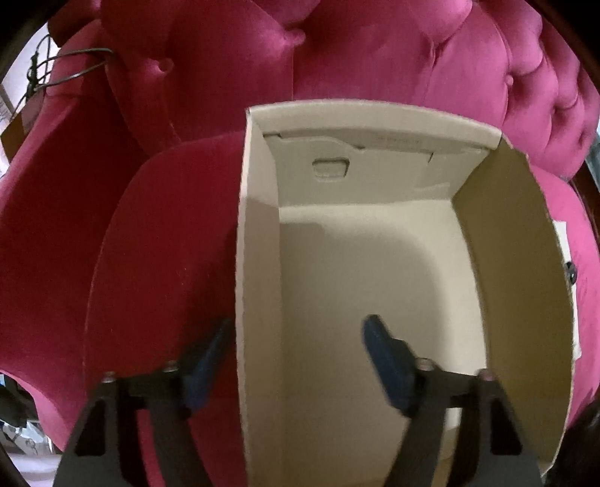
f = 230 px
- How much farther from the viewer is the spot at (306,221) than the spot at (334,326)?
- Roughly 0.037m.
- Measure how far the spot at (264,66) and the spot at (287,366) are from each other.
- Close to 0.346m.
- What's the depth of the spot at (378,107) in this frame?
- 0.124m, roughly.
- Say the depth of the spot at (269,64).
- 0.219m or so.
